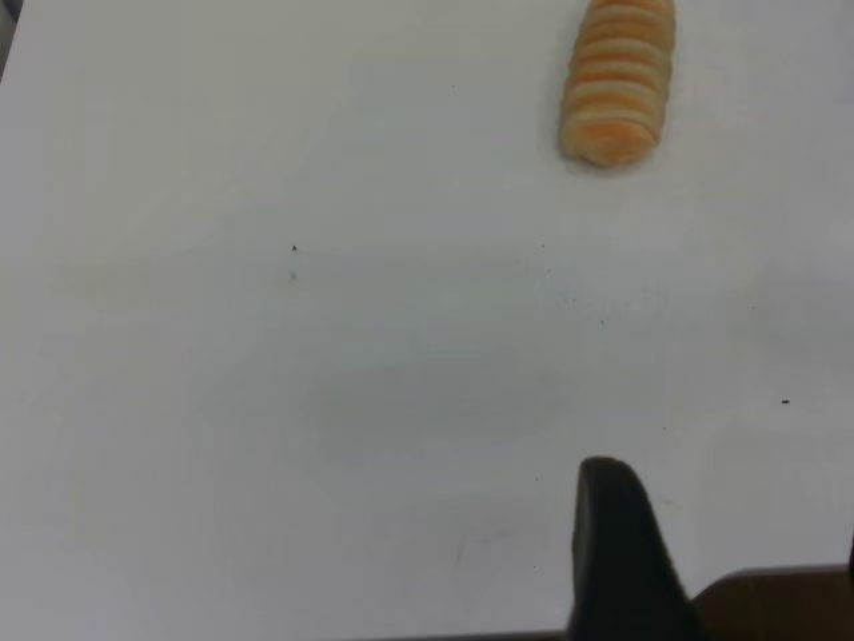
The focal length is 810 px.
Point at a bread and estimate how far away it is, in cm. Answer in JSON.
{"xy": [618, 83], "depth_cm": 51.0}
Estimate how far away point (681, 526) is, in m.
0.42
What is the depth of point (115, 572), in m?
0.42
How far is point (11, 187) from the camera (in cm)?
53.8
